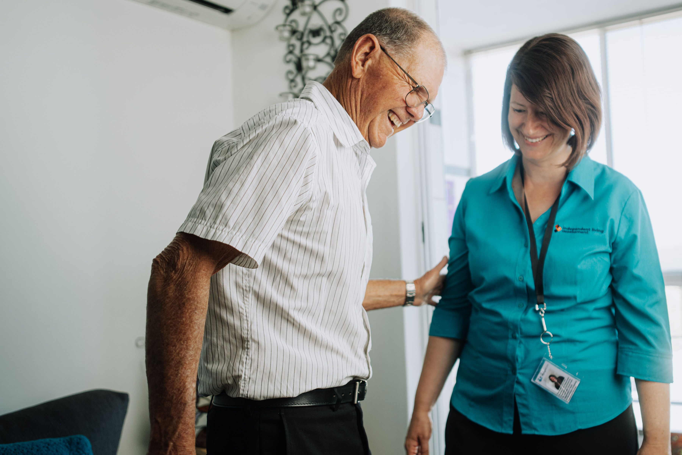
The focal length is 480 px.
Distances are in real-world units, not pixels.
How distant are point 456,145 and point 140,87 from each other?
4.82 ft

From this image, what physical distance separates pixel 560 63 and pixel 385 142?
0.47 meters

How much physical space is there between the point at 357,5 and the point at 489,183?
3.73ft

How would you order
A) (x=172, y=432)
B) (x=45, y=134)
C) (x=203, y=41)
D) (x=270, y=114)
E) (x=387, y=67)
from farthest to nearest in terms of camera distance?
(x=203, y=41), (x=45, y=134), (x=387, y=67), (x=270, y=114), (x=172, y=432)

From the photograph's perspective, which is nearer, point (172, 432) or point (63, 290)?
point (172, 432)

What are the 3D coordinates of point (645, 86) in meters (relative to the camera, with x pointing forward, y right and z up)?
(2.60, 1.65, 0.76)

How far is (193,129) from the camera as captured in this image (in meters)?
2.36

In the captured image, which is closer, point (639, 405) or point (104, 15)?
point (639, 405)

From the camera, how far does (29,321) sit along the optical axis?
1764 millimetres

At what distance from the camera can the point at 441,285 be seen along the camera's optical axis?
1476 mm

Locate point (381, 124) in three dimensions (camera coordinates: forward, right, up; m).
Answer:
(1.09, 0.09, 0.23)

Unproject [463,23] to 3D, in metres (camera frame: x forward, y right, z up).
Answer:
(2.69, 0.69, 1.14)

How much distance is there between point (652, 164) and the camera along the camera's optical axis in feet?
8.30

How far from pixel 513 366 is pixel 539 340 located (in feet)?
0.30

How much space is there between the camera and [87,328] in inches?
76.3

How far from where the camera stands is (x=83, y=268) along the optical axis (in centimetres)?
192

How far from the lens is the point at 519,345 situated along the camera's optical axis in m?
1.18

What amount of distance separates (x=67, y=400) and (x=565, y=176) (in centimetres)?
164

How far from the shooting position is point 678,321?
2.42 m

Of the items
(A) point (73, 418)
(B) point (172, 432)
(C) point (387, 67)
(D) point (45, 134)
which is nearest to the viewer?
(B) point (172, 432)

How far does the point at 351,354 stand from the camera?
3.21 ft

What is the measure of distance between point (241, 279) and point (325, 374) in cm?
25
